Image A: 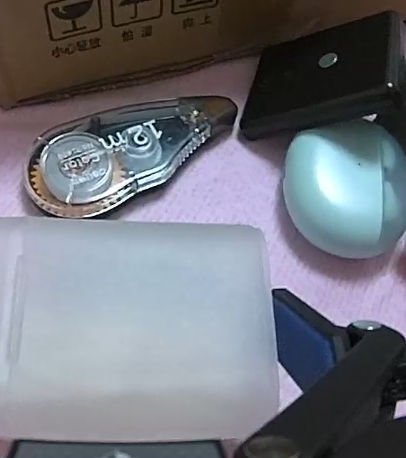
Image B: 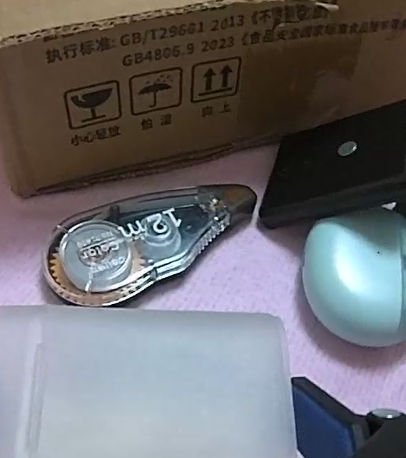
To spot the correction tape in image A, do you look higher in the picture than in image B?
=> Yes.
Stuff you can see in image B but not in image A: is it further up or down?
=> Up.
